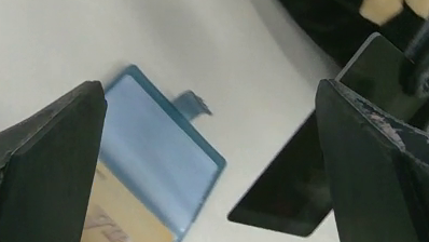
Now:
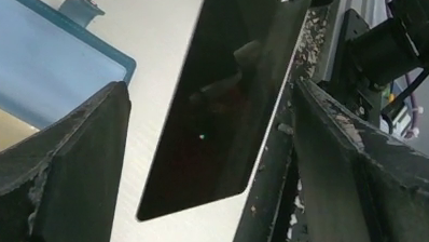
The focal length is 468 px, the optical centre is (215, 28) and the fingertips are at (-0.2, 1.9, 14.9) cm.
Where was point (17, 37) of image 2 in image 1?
[138, 119]
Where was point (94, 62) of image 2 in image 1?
[193, 154]
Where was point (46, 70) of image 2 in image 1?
[156, 154]
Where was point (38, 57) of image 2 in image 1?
[151, 141]
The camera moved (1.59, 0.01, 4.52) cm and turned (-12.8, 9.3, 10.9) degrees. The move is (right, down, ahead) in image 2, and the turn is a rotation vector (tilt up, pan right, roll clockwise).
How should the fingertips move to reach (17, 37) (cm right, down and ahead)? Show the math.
Same point in image 1: (138, 119)
Lens distortion: small
With the camera's turn undone = (138, 119) rotated by (12.8, -9.3, -10.9) degrees = (69, 36)
Parallax in x = 69 − 17 = 52 px
Pixels from centre = 69 − 215 = -146 px
Depth = (focal length × move right − pixels from centre × move ahead) / parallax = (468 × 1.59 − (-146) × 4.52) / 52 = (744.12 − (-659.92)) / 52 = 1404.04 / 52 = 27.0 cm
Right of the camera = (x − centre x) × depth / focal length = (17 − 215) × 27.0 / 468 = -11.4 cm
Down from the camera = (y − centre y) × depth / focal length = (37 − 28) × 27.0 / 468 = 0.5 cm
From the fingertips = (right, down, depth) − fingertips = (-11.4, 0.5, 27.0) − (-0.2, 1.9, 14.9) = (-11.2, -1.4, 12.1) cm
Is that point where the fingertips would close? no
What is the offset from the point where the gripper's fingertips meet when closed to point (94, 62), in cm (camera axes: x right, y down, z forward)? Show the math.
Same point in image 1: (193, 154)
Lens distortion: small
With the camera's turn undone = (193, 154) rotated by (12.8, -9.3, -10.9) degrees = (132, 57)
Parallax in x = 132 − 94 = 38 px
Pixels from centre = 132 − 215 = -83 px
Depth = (focal length × move right − pixels from centre × move ahead) / parallax = (468 × 1.59 − (-83) × 4.52) / 38 = (744.12 − (-375.16)) / 38 = 1119.28 / 38 = 29.5 cm
Right of the camera = (x − centre x) × depth / focal length = (94 − 215) × 29.5 / 468 = -7.6 cm
Down from the camera = (y − centre y) × depth / focal length = (62 − 28) × 29.5 / 468 = 2.1 cm
From the fingertips = (right, down, depth) − fingertips = (-7.6, 2.1, 29.5) − (-0.2, 1.9, 14.9) = (-7.4, 0.2, 14.6) cm
Is that point where the fingertips would close? no
